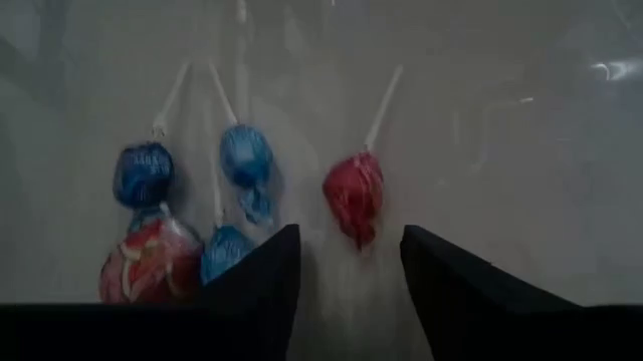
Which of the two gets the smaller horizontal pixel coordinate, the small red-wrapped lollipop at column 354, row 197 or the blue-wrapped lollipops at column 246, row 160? The blue-wrapped lollipops.
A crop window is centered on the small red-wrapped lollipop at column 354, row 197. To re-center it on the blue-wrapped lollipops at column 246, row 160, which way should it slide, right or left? Left.
